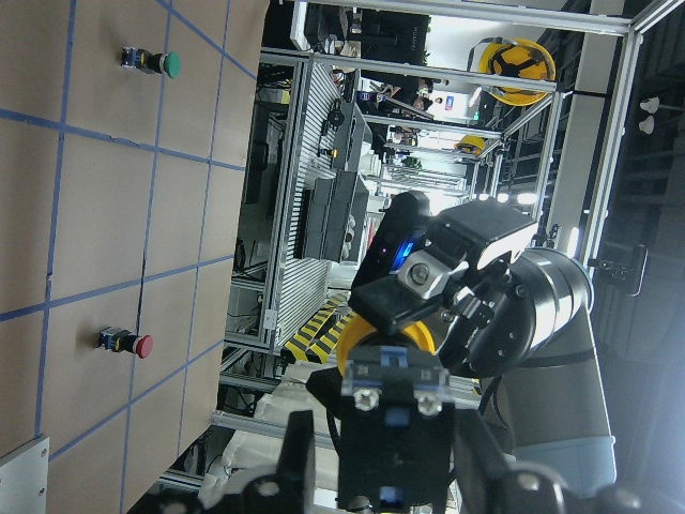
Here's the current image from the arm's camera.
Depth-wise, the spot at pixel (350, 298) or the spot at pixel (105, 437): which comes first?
spot at pixel (350, 298)
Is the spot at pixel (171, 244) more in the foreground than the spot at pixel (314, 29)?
yep
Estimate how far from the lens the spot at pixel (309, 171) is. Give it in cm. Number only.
216.3
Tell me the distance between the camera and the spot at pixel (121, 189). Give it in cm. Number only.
80.1
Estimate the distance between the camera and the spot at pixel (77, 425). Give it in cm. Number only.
79.2
